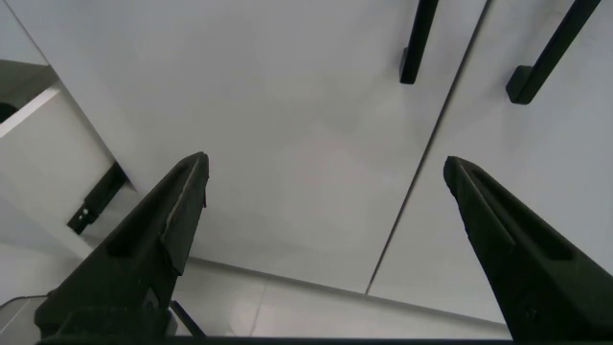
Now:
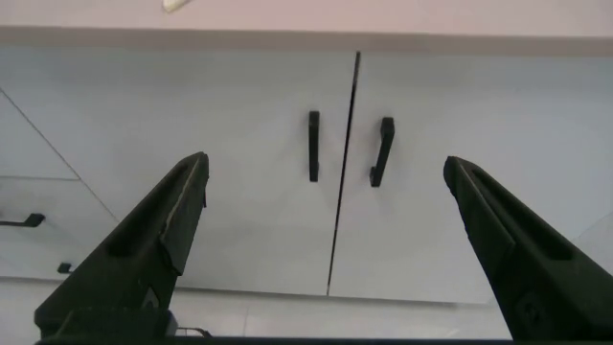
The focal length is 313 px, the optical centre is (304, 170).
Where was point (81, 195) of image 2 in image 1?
[63, 94]
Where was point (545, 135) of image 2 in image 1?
out of view
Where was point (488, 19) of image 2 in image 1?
out of view
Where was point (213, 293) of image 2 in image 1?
[223, 269]
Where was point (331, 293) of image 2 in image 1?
[372, 293]
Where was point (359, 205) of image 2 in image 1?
[460, 152]
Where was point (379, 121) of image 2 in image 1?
out of view
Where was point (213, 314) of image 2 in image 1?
[219, 295]
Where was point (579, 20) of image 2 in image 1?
out of view
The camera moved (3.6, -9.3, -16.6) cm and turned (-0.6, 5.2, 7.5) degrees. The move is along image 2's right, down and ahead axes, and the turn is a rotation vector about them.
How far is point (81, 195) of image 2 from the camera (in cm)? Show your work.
In image 1: (63, 94)
Lens distortion: small
With the camera's turn undone = (63, 94) rotated by (0.6, -5.2, -7.5) degrees = (5, 121)
Disparity in x = 5 − 81 = -76 px
Pixels from centre = 5 − 304 = -299 px
Depth = (focal length × move right − pixels from centre × move ahead) / disparity = (313 × 3.6 − (-299) × (-16.6)) / (-76) = (1126.8 − 4963.4) / (-76) = -3836.6 / (-76) = 50.5 cm
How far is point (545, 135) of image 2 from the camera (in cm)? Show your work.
In image 1: out of view, so can't triangulate
Depth by eye ≈ 35.6 cm
